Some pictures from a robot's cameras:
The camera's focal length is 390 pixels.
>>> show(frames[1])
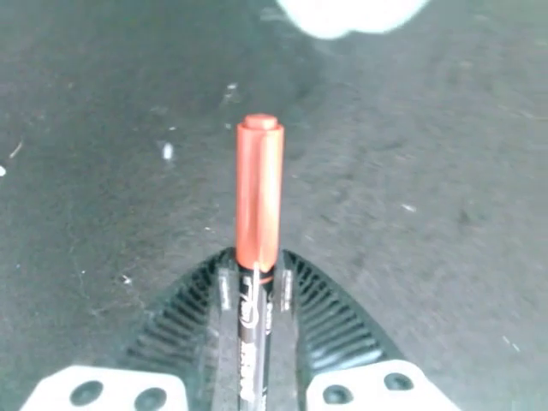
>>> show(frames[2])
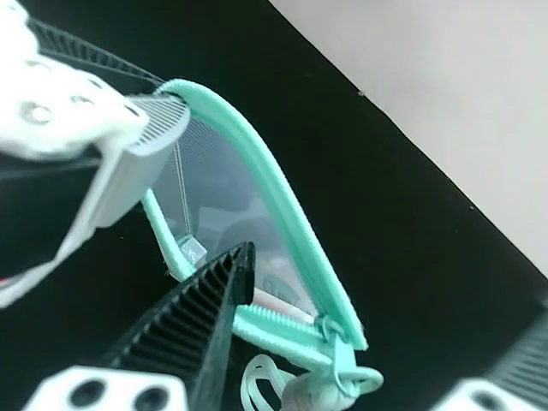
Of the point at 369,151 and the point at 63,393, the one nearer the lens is the point at 63,393.
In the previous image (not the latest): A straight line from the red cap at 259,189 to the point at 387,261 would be 9.6 cm long.
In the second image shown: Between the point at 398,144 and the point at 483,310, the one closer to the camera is the point at 483,310.
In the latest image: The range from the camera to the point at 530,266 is 36.3 cm.
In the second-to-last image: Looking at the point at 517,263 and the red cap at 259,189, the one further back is the point at 517,263.
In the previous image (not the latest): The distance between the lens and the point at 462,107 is 17.3 cm.
